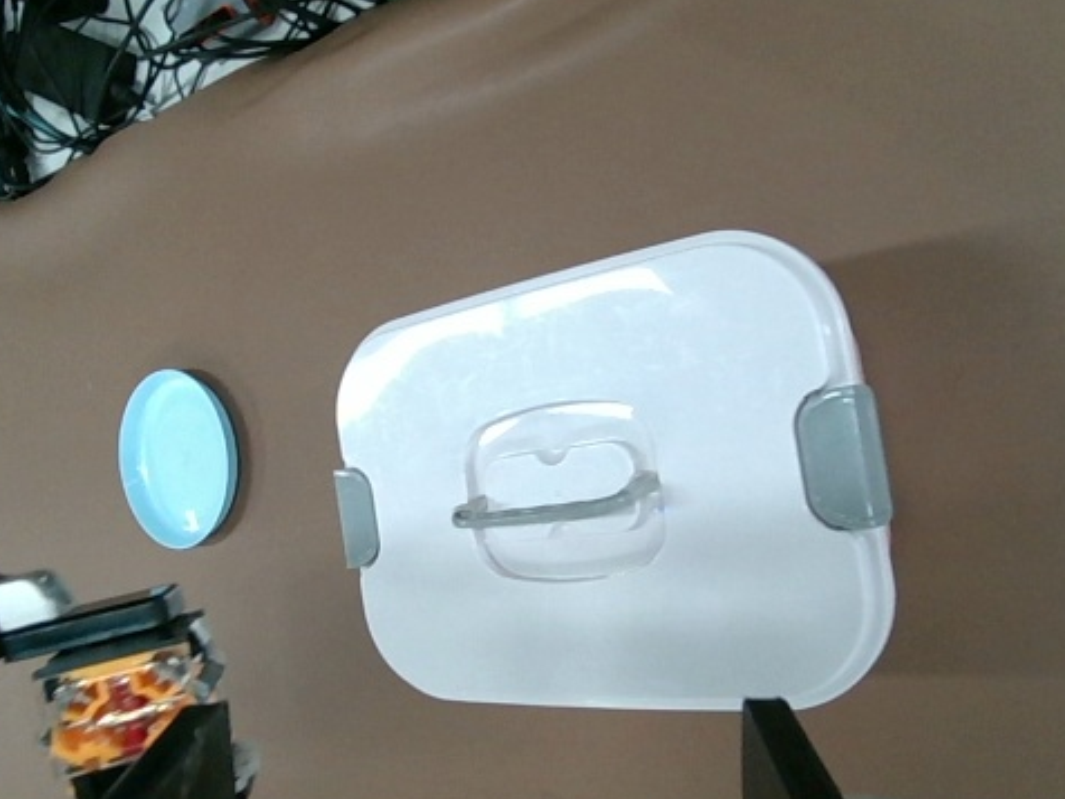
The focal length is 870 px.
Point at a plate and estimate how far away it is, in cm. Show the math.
Location: (177, 459)
Opposite edges: (178, 370), (178, 549)
Size in the image = 549 - 370 = 179 px
Real size: about 18.6 cm
Depth = focal length * real size / size in the image = 870 * 18.6 / 179 = 90.4 cm
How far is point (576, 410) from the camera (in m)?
0.47
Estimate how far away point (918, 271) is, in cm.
51.6
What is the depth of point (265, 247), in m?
0.82
